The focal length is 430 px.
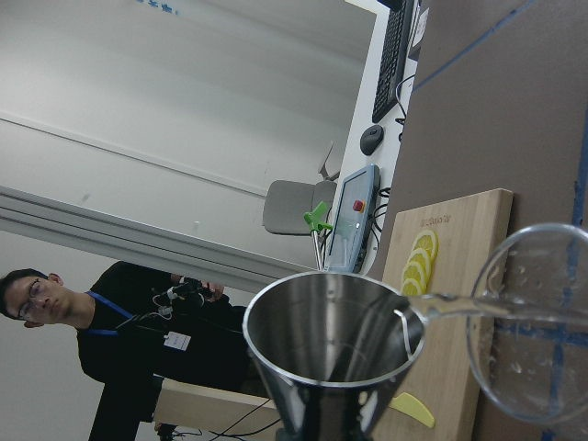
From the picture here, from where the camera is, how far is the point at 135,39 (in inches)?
101.60

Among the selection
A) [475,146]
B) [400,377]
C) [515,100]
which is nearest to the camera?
[400,377]

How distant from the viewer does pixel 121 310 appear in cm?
159.4

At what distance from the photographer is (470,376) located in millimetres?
423

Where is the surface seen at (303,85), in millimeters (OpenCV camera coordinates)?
(60, -896, 2793)

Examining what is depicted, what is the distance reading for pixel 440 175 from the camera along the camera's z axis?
61.1cm

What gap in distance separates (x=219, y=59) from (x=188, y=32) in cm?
24.3

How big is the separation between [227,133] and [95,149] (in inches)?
30.19

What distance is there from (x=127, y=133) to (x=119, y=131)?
0.137 feet

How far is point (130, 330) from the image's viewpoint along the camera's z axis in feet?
4.15

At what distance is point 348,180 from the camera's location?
1.25m

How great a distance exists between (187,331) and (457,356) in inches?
51.94

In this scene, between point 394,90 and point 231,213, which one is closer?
point 394,90

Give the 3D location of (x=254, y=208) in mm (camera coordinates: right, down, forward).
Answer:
(-249, -92, 2633)

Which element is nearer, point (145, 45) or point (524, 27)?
point (524, 27)

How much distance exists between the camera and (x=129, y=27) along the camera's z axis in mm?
2578

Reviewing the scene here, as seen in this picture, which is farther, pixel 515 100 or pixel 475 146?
pixel 475 146

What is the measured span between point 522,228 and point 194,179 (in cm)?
231.2

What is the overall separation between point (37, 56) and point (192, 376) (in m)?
2.07

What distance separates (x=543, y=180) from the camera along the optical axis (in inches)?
16.44

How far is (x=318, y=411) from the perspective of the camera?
172 millimetres

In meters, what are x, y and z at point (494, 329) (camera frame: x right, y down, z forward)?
(0.200, 0.106, 0.426)

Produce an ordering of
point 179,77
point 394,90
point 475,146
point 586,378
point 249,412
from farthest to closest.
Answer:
point 179,77 → point 249,412 → point 394,90 → point 475,146 → point 586,378
